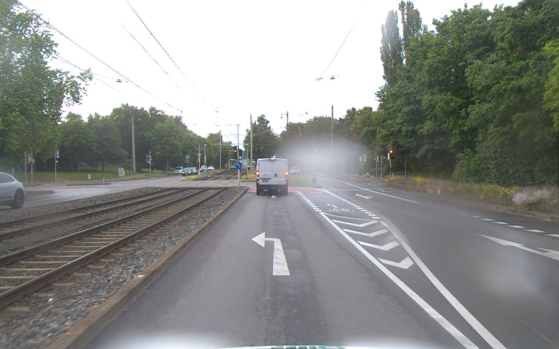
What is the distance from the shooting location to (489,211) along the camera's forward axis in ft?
60.0

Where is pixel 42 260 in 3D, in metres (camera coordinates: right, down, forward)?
(-4.83, 1.70, 9.38)

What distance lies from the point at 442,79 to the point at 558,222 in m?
26.3

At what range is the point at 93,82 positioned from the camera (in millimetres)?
41517

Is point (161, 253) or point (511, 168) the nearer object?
point (161, 253)

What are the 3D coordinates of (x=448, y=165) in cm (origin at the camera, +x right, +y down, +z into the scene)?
(1359, -52, 3879)

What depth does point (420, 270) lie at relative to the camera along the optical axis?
732 cm

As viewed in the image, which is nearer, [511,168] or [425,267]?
[425,267]

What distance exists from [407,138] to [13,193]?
90.6 feet

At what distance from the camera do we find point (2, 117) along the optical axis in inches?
1434

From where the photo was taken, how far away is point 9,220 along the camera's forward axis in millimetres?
16045

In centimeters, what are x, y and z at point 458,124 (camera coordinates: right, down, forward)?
(1214, -315, 3275)

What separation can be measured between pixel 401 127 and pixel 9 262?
3292 cm

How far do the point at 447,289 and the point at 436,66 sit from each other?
33434 millimetres

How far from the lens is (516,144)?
2939 cm

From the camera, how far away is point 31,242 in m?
11.1

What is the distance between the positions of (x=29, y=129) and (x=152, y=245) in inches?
1305

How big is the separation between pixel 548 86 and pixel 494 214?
714 cm

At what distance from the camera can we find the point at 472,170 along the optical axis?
1240 inches

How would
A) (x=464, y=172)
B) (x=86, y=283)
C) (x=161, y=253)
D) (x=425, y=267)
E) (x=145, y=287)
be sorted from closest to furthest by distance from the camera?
1. (x=145, y=287)
2. (x=86, y=283)
3. (x=425, y=267)
4. (x=161, y=253)
5. (x=464, y=172)

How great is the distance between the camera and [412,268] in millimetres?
7487

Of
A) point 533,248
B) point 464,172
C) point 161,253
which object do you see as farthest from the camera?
point 464,172

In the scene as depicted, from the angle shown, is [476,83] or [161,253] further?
[476,83]
